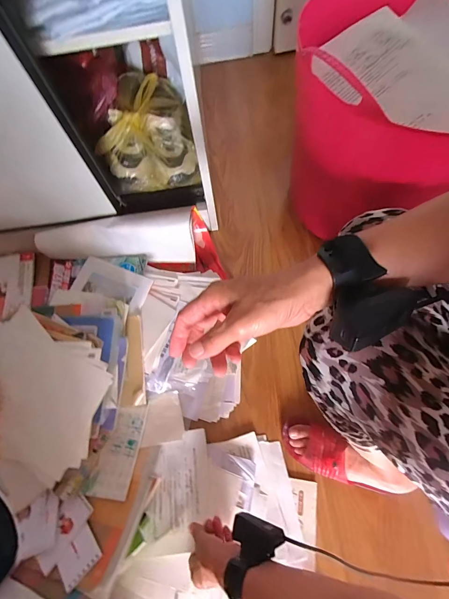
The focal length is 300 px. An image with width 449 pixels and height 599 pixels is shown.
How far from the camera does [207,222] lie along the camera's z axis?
0.749 metres

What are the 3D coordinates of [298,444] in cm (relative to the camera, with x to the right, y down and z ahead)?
(14.5, 28.3, 58.4)

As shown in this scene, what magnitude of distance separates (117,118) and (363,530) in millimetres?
980

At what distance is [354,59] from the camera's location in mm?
545

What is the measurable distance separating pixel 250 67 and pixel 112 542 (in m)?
1.364

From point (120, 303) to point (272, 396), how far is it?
15.13 inches

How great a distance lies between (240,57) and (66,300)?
996 mm

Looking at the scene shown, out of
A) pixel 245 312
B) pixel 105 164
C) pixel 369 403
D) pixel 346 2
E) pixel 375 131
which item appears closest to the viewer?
pixel 245 312

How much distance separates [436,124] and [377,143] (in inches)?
6.10

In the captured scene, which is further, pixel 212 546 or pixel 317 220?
pixel 317 220

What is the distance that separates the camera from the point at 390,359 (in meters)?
0.273

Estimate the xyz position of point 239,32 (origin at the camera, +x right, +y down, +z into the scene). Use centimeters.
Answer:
(4.7, -85.7, 95.9)

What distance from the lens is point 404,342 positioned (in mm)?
279

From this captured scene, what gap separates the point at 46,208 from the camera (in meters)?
0.668

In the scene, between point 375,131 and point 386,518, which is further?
point 386,518

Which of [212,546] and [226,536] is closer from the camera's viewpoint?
[212,546]

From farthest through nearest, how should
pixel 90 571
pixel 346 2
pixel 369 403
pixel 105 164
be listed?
1. pixel 105 164
2. pixel 346 2
3. pixel 90 571
4. pixel 369 403

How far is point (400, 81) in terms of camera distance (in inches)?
20.38

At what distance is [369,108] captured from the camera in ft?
1.313

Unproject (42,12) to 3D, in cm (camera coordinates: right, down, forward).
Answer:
(-26.8, -42.3, 44.0)

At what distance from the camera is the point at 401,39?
523 mm

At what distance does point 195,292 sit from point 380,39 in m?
0.586

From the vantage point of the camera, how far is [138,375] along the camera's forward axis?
637 millimetres
